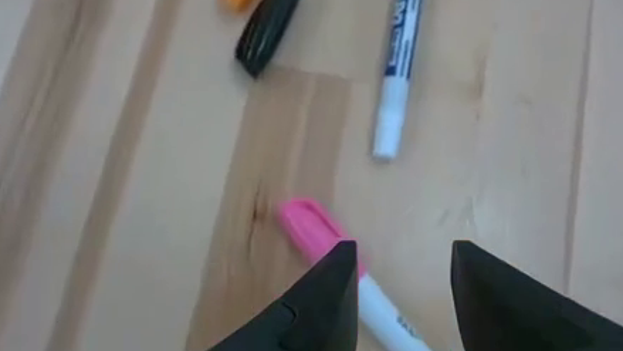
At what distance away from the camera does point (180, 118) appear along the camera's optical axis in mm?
177

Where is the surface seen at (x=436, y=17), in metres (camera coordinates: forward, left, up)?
(0.185, -0.052, 0.065)

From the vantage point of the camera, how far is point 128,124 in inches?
6.94

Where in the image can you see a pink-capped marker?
(365, 292)

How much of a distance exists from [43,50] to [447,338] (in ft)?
0.599

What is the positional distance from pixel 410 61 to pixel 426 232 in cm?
6.5

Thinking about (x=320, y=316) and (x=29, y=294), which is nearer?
(x=320, y=316)

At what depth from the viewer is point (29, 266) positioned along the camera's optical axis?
16.6cm

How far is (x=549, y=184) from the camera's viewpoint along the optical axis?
0.171 m

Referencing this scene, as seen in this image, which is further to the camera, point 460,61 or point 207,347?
point 460,61

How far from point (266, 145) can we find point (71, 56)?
0.262ft

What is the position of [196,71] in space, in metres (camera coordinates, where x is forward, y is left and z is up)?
(0.180, 0.043, 0.039)

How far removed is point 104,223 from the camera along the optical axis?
16.9 centimetres

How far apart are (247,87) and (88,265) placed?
0.084 m

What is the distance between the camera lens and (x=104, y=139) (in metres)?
0.175

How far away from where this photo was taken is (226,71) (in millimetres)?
180

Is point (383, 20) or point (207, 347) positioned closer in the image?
point (207, 347)

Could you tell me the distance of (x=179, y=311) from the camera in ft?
0.535
